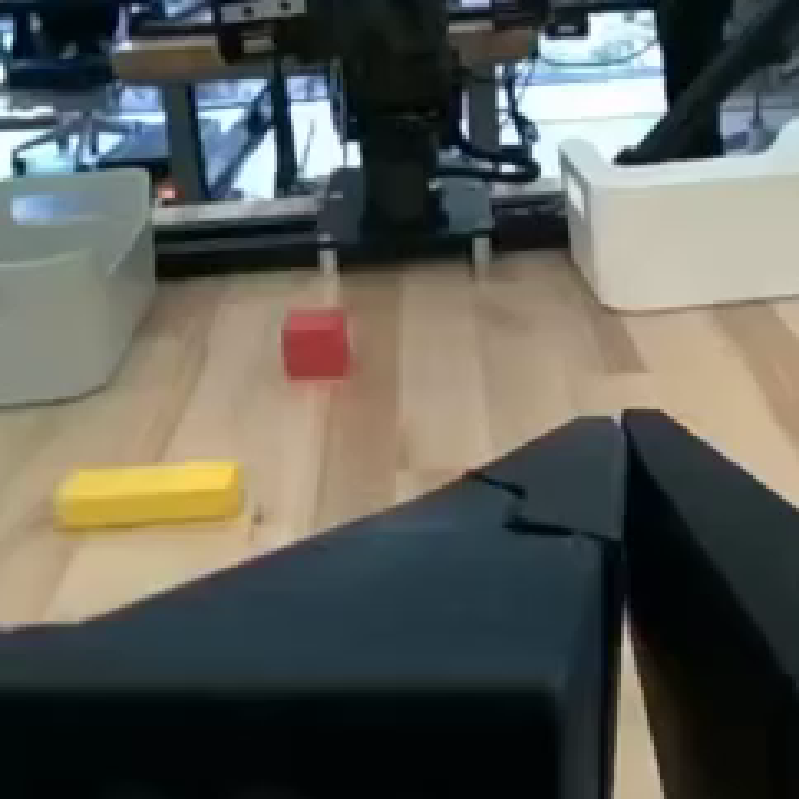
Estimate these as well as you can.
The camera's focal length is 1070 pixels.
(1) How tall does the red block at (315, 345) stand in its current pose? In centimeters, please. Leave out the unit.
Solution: 2.6
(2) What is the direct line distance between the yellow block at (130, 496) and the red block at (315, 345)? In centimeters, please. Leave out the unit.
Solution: 14.9
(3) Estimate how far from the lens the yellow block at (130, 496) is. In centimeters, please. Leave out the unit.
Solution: 45.1
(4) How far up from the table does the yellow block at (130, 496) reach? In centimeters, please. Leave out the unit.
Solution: 1.6
